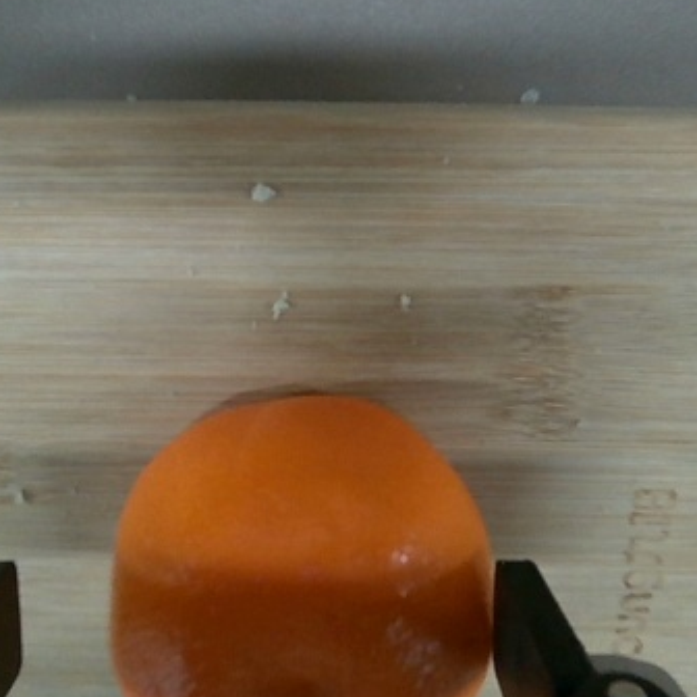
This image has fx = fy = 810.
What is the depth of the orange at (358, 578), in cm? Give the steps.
Physical span ~ 6.8 cm
Edge pixels: (113, 578), (492, 578)
Span in the image = 492 - 113 = 379 px
Distance from the camera = focal length * physical span / span in the image = 810 * 6.8 / 379 = 14.5 cm
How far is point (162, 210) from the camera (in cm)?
16.2
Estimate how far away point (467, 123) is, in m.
0.156
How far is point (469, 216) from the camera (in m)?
0.162
